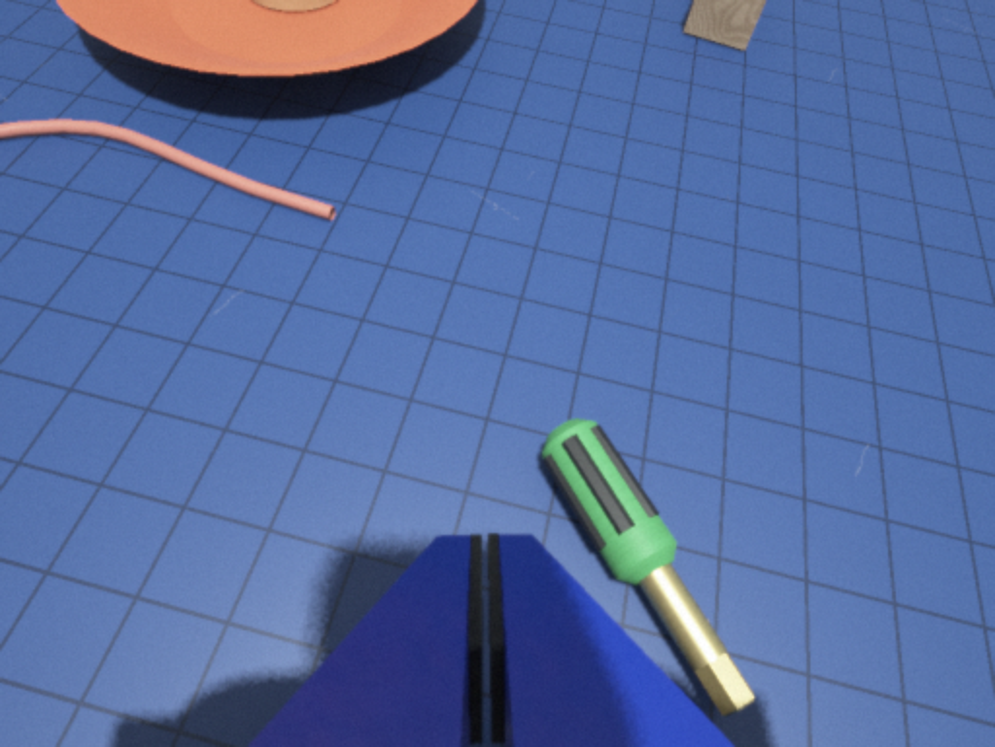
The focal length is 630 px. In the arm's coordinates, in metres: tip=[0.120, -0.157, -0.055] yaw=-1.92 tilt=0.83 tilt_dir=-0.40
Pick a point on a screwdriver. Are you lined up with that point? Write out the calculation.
Screwdriver: pixel (640, 549)
Spot straight below the gripper: (473, 619)
Offset right in the picture: about 0.036 m
Offset up in the picture: about 0.011 m
Picture right, in the arm's axes = (cos(yaw), sin(yaw)) = (cos(-1.92), sin(-1.92)) = (-0.342, -0.940)
Picture up, in the arm's axes = (-sin(yaw), cos(yaw)) = (0.940, -0.342)
Move = offset right * picture right + offset up * picture up = 0.036 * (-0.342, -0.940) + 0.011 * (0.940, -0.342) = (-0.002, -0.038) m
New position = tip + move = (0.120, -0.157) + (-0.002, -0.038) = (0.118, -0.195) m
Distance to move = sqrt((-0.002)^2 + (-0.038)^2) = 0.038 m
Lined up (within 0.02 m)? 0.038 >= 0.02, so no
